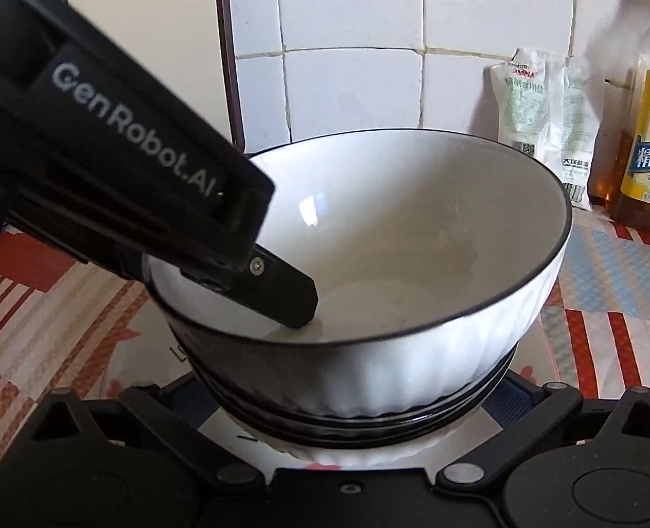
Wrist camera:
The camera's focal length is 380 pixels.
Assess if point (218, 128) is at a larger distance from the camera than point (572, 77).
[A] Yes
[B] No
A
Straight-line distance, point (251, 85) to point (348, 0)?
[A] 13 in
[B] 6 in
B
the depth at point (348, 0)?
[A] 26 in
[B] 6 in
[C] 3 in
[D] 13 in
D
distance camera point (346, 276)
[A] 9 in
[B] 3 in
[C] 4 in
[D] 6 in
D
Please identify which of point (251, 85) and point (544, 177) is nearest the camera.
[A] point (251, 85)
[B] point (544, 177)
B
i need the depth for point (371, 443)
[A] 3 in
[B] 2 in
A
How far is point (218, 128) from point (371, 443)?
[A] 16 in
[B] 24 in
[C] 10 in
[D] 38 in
A
